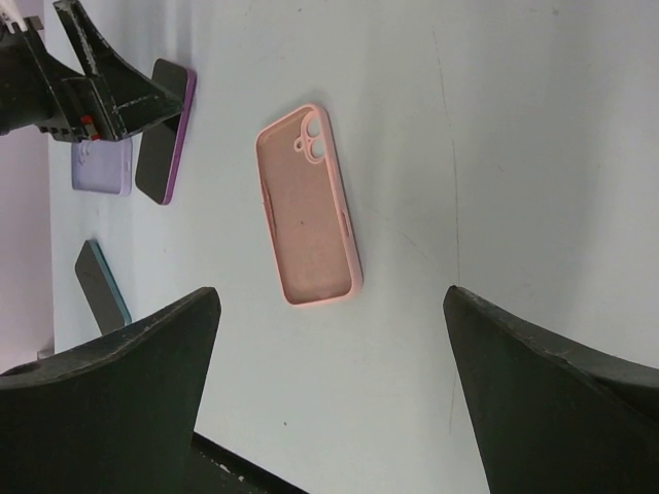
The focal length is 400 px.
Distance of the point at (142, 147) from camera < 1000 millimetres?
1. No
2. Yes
2. Yes

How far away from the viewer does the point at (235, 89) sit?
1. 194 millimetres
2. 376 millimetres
2. 376 millimetres

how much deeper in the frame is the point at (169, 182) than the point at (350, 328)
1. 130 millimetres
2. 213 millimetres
1. 130 millimetres

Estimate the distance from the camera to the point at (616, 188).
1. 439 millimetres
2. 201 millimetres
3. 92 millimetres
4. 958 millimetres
2. 201 millimetres

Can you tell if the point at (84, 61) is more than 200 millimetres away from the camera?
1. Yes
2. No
1. Yes

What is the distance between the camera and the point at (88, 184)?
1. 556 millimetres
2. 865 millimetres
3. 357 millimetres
1. 556 millimetres

